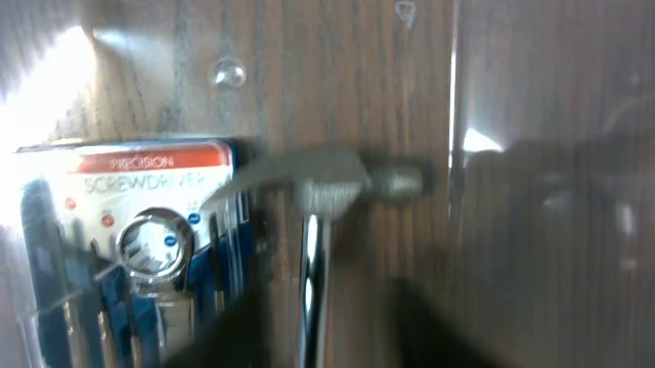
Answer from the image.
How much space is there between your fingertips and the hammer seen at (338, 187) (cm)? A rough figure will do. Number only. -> 3
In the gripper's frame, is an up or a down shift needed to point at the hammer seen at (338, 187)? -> up
